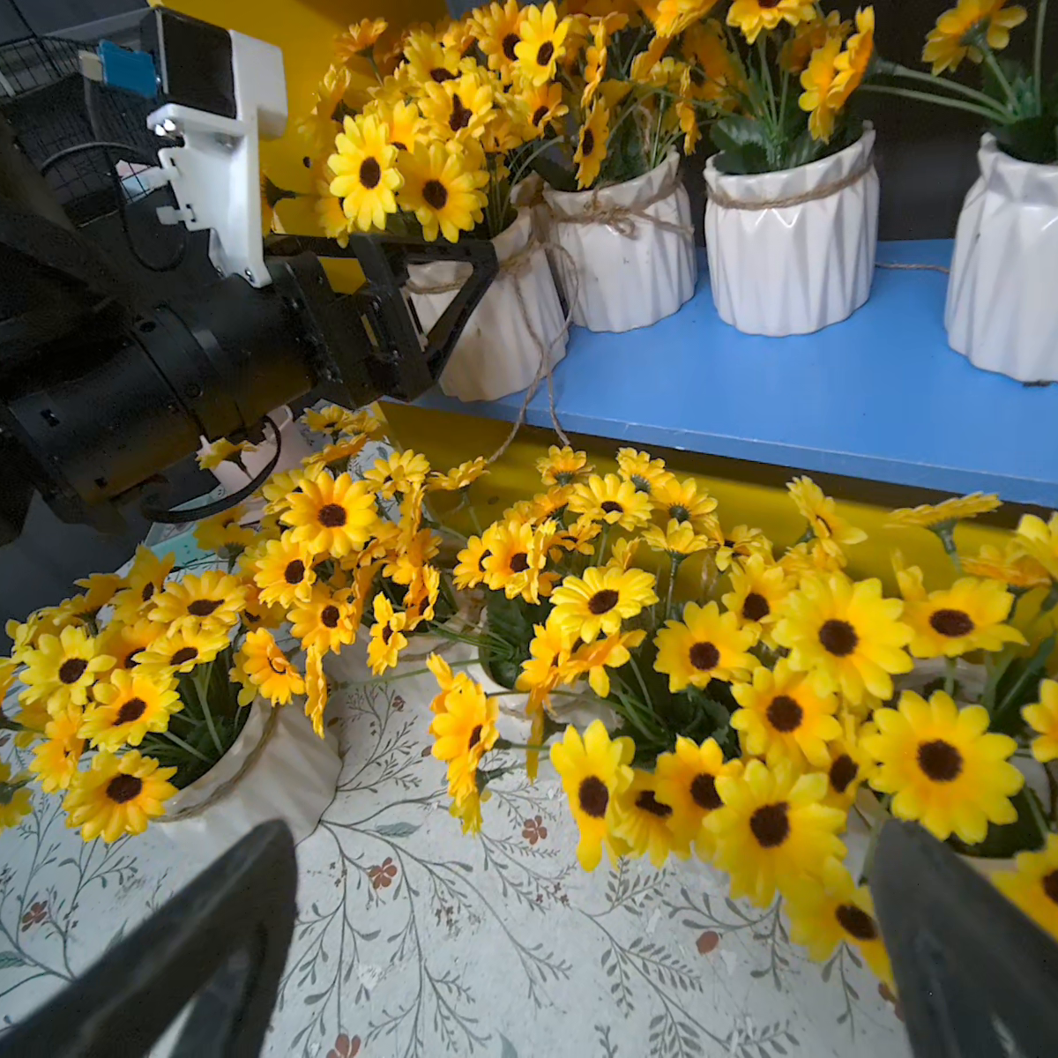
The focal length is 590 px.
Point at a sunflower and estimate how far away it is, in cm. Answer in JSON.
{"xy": [946, 773], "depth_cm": 17.8}
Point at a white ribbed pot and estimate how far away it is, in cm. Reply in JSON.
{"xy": [787, 255], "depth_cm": 30.8}
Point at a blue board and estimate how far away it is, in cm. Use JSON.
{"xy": [863, 398], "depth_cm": 28.5}
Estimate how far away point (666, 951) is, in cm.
27.4
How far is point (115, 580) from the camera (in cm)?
33.2
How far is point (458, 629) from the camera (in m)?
0.338
